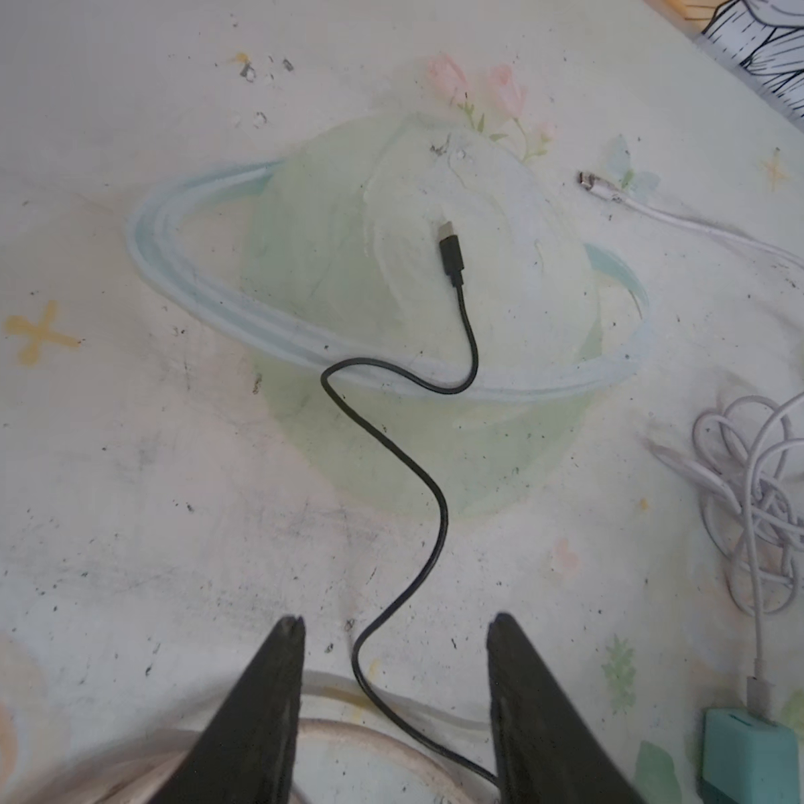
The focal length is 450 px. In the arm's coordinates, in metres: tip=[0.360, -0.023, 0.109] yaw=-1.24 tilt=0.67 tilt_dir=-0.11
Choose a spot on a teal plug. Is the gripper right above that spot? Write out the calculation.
Teal plug: at (750, 749)
Where the gripper would land: (321, 547)
Offset right in the image ≈ 0.215 m
Offset up in the image ≈ -0.103 m
Image right, in the arm's axes = (cos(yaw), sin(yaw)) = (cos(-1.24), sin(-1.24)) = (0.325, -0.946)
Image up, in the arm's axes = (-sin(yaw), cos(yaw)) = (0.946, 0.325)
Move = offset right · image right + offset up · image up = 0.215 · (0.325, -0.946) + (-0.103) · (0.946, 0.325) = (-0.028, -0.237) m
Target = tip + move = (0.360, -0.023) + (-0.028, -0.237) = (0.332, -0.260) m
Length of the move = √((-0.028)² + (-0.237)²) = 0.239 m
Lined up (within 0.02 m)? 0.239 ≥ 0.02, so no
